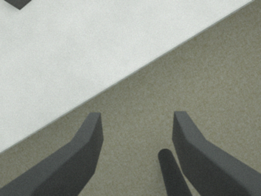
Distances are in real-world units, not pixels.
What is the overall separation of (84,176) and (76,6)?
213 millimetres

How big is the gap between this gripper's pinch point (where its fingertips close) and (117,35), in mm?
148

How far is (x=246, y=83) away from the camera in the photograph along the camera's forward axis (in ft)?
3.15

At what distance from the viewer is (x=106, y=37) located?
0.720 ft

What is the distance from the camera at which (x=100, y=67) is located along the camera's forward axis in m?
0.22

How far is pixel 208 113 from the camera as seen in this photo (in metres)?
0.98

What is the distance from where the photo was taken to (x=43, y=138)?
1052 millimetres

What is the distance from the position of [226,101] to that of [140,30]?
0.93 metres

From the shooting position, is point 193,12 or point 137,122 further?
point 137,122

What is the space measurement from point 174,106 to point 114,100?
1.160ft

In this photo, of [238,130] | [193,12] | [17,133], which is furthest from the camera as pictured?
[238,130]

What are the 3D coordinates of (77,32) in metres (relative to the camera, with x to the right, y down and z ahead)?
(-0.068, -0.085, 0.221)

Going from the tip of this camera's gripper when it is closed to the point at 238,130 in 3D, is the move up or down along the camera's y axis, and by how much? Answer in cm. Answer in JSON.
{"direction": "down", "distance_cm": 17.1}

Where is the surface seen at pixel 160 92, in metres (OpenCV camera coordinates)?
(0.176, -0.031, 0.990)

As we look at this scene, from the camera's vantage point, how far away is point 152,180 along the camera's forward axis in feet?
3.38

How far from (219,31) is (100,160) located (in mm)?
1011

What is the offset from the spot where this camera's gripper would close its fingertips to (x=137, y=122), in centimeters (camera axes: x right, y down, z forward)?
(3.9, 12.8, 90.2)

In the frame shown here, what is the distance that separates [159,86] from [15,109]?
0.83 meters

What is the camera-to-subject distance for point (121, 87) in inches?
39.43

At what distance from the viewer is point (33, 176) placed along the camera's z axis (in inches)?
2.38

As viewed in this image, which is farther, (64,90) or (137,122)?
(137,122)

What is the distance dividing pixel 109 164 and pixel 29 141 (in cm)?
51.6

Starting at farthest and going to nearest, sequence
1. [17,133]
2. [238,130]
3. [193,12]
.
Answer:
[238,130] → [17,133] → [193,12]

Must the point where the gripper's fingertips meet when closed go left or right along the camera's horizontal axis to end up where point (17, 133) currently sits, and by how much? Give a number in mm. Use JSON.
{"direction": "left", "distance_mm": 160}

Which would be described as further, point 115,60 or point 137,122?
point 137,122

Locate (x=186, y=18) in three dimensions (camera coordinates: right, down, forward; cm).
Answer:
(7.0, -9.9, 21.2)

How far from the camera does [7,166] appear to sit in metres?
1.08
